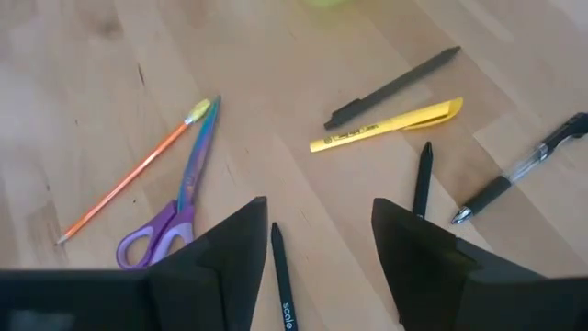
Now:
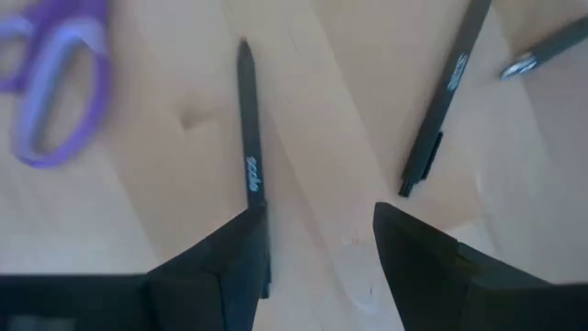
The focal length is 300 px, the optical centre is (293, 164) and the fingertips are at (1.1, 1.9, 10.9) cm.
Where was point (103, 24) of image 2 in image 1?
[191, 222]
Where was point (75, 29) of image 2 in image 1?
[175, 229]
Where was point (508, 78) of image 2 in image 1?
[458, 223]
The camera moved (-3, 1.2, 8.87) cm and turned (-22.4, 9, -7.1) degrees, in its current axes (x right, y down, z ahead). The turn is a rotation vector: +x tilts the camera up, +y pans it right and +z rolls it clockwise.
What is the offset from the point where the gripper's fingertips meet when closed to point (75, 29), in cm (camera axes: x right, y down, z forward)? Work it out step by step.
Same point in image 1: (175, 229)
Lens distortion: small
Without the rotation = (175, 229) rotated by (22.4, -9, 7.1) degrees = (115, 91)
Disparity in y = 91 − 29 = 62 px
Pixels from centre = 91 − 164 = -73 px
Depth = (focal length × move down − pixels from centre × move ahead) / disparity = (300 × 1.2 − (-73) × 8.87) / 62 = (360 − (-647.51)) / 62 = 1007.51 / 62 = 16.3 cm
Right of the camera ≈ -12.0 cm
Down from the camera ≈ -7.4 cm
From the fingertips = (right, down, depth) − fingertips = (-12.0, -7.4, 16.3) − (1.1, 1.9, 10.9) = (-13.1, -9.3, 5.4) cm
Between the fingers? no
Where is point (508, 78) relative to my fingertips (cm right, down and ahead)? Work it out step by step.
Same point in image 1: (458, 223)
Lens distortion: small
Without the rotation = (458, 223) rotated by (22.4, -9, 7.1) degrees = (399, 120)
Disparity in x = 399 − 508 = -109 px
Pixels from centre = 399 − 293 = 106 px
Depth = (focal length × move right − pixels from centre × move ahead) / disparity = (300 × (-3) − 106 × 8.87) / (-109) = (-900 − 940.22) / (-109) = -1840.22 / (-109) = 16.9 cm
Right of the camera ≈ 12.3 cm
Down from the camera ≈ -4.9 cm
From the fingertips = (right, down, depth) − fingertips = (12.3, -4.9, 16.9) − (1.1, 1.9, 10.9) = (11.2, -6.8, 6.0) cm
Between the fingers? no
